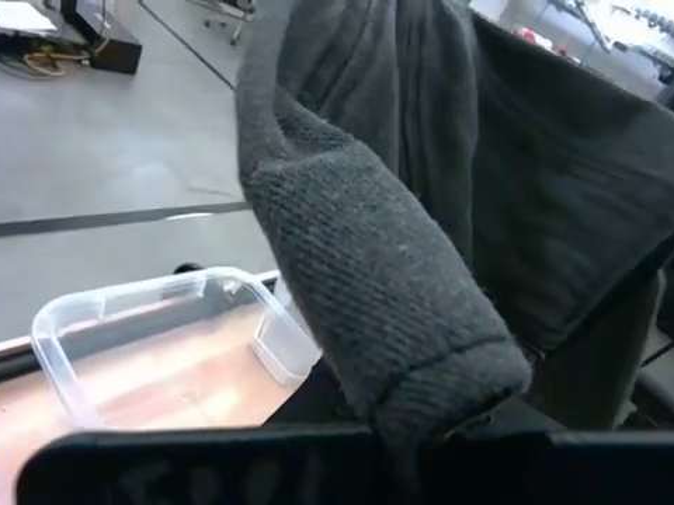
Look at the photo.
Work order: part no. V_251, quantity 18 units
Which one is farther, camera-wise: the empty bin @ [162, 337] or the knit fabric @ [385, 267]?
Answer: Probably the empty bin.
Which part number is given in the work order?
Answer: The part number is V_251.
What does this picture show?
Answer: It shows dark grey fabric held up close to the camera, with a clear plastic container on a surface beside it and a grey-floored room behind.
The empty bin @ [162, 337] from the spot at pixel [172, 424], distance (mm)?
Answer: Best guess: 109 mm.
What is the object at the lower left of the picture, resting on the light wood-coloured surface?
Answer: It is a clear plastic container.
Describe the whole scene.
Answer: A piece of dark grey ribbed fabric hangs in front of the camera, filling much of the centre and right of the view. To its lower left, a clear plastic container sits on a light wood-coloured surface. Behind them is a grey floor with dark lines, with some equipment and the base of a chair near the top.
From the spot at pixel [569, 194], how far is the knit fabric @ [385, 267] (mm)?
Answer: About 129 mm apart.
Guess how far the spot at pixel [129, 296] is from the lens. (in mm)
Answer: Around 349 mm.
